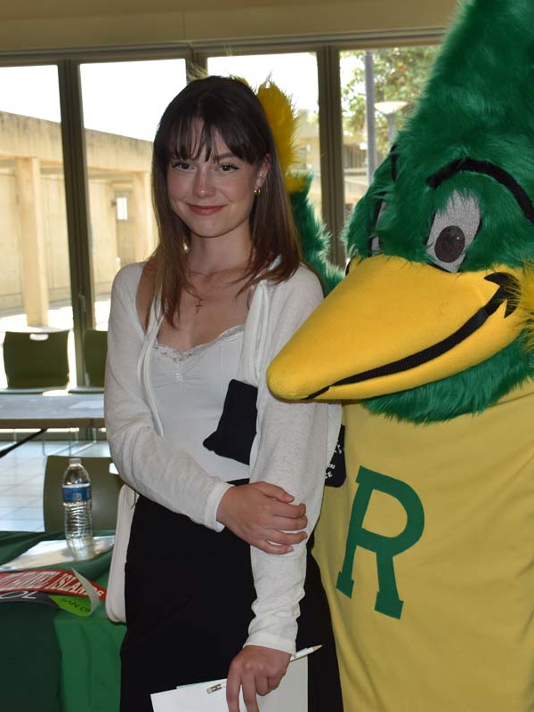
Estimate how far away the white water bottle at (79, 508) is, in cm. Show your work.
Edges: (74, 458), (78, 560)
Actual size ≈ 24.5 cm
Apparent size = sqrt((78 - 74)^2 + (560 - 458)^2) = 102 px
Focal length ≈ 870 px
Distance from the camera = focal length * actual size / apparent size = 870 * 24.5 / 102 = 209.0 cm
